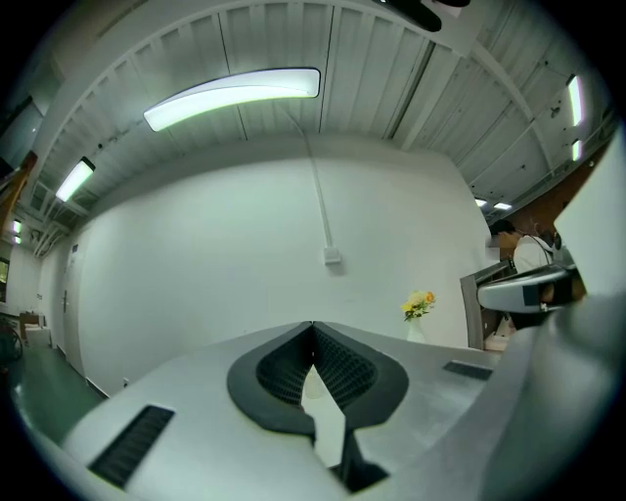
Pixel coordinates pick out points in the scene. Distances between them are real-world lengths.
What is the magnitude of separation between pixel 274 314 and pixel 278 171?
0.97m

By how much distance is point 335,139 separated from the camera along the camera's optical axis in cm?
119.9

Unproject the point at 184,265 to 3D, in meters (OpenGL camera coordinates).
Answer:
(-0.799, -0.094, -0.740)

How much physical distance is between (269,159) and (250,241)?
70.0cm

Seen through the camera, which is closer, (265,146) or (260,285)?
(260,285)

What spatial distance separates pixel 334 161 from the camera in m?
1.09

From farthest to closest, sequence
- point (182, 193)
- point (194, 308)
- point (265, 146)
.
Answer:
point (265, 146), point (182, 193), point (194, 308)

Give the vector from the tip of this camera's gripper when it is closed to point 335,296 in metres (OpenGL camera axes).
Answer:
(0.107, -0.193, -0.663)

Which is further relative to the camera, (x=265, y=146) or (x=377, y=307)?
(x=265, y=146)

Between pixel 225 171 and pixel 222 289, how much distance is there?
0.89m

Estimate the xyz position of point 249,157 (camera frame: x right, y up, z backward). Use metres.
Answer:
(-0.524, 0.770, -1.040)

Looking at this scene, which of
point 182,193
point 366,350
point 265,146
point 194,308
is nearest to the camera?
point 366,350

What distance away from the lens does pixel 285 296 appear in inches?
29.51

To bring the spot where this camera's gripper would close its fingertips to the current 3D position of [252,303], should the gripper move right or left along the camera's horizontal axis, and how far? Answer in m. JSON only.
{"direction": "left", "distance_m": 0.329}

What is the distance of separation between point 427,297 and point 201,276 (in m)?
1.15

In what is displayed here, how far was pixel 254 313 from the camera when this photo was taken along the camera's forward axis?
70.8 cm

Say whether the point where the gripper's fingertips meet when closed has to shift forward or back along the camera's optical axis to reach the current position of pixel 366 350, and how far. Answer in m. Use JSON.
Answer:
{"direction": "back", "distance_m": 0.042}

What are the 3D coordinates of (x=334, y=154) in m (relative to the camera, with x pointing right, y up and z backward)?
(0.173, 0.824, -1.123)

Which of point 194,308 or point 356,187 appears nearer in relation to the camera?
point 194,308

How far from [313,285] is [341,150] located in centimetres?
116.6

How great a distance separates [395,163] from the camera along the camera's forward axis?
3.864 ft

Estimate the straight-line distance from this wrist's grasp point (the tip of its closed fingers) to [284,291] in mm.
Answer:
688

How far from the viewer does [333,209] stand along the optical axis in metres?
0.94

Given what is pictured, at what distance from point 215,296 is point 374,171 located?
144.4 cm

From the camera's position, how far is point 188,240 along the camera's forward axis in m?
0.79

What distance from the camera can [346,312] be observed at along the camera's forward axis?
0.75 meters

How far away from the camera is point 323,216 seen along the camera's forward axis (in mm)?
916
